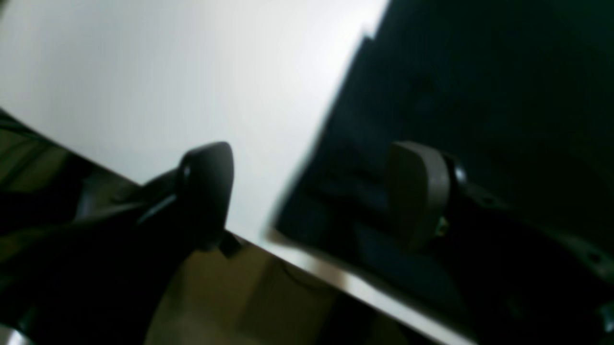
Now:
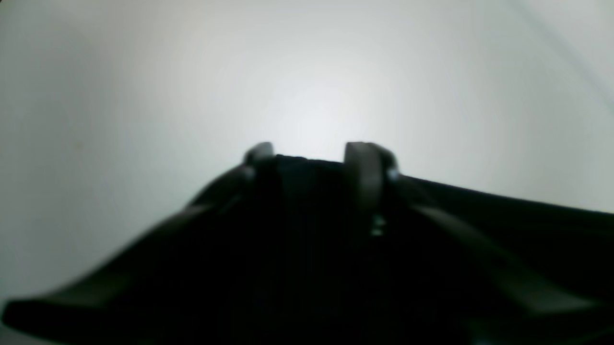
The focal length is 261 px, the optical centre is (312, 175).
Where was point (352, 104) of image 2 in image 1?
out of view
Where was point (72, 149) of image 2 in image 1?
out of view
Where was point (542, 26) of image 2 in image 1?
out of view
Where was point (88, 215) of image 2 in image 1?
out of view
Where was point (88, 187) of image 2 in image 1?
out of view
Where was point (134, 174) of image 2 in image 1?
out of view
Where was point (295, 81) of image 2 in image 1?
out of view
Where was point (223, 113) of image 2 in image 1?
out of view
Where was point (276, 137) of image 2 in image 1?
out of view
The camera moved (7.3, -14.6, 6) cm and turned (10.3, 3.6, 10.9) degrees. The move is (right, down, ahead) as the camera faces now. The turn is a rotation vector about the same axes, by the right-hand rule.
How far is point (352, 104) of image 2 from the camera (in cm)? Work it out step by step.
Same point in image 1: out of view, so can't triangulate
Depth by eye: about 16.5 cm
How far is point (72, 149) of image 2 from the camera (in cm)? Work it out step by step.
Same point in image 1: out of view, so can't triangulate
Depth by eye: about 14.8 cm
